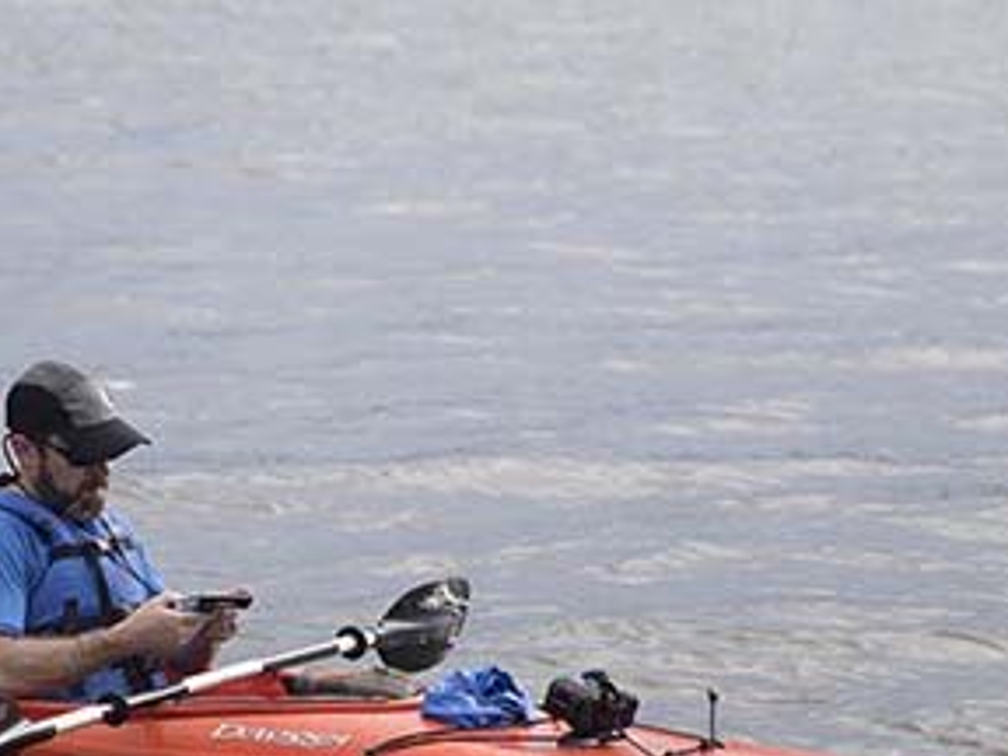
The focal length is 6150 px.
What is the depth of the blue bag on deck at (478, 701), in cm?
1566.4
